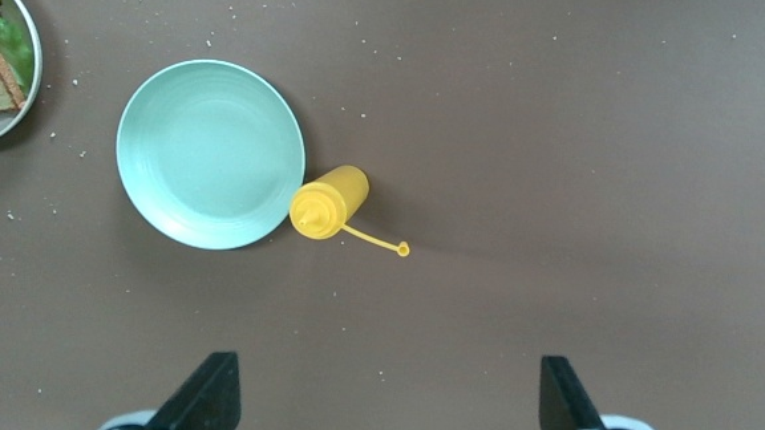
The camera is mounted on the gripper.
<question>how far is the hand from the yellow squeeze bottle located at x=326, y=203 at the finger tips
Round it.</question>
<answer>around 26 cm</answer>
